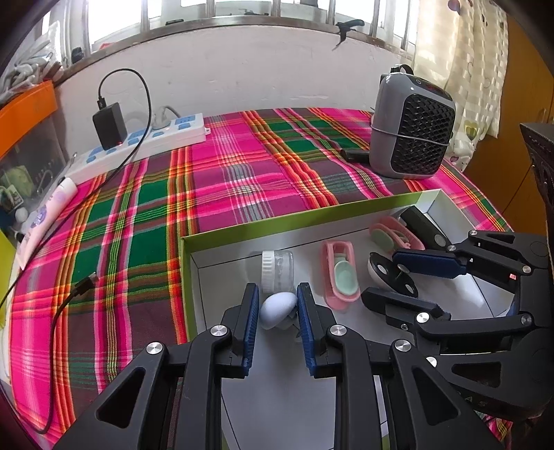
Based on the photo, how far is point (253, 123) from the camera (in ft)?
1.07

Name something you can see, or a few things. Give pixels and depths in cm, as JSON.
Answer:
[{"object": "fan", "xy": [412, 128], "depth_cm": 17.4}, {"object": "pink-and-green plaid cloth", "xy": [242, 180], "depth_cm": 21.5}, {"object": "white power strip", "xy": [145, 142], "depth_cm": 24.1}]

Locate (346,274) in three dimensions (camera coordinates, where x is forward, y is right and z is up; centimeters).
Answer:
(12.2, 4.2, -2.3)

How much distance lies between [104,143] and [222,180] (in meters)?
0.22

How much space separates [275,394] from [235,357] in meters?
0.05

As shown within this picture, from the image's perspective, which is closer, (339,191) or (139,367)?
(139,367)

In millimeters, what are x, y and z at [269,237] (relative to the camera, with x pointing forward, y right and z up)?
(142, -5, -1)

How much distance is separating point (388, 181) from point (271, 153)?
0.484ft

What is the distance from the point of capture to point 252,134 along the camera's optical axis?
295 mm

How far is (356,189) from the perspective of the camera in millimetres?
213

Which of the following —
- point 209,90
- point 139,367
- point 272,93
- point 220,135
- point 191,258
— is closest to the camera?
point 139,367

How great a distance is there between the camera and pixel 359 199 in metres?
0.20

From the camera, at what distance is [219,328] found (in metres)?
0.08

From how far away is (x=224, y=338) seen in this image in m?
0.07

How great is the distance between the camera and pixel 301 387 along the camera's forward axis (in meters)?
0.10

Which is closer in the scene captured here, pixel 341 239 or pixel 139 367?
pixel 139 367

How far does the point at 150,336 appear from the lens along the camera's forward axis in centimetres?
11.1

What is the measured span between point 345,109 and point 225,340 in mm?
514
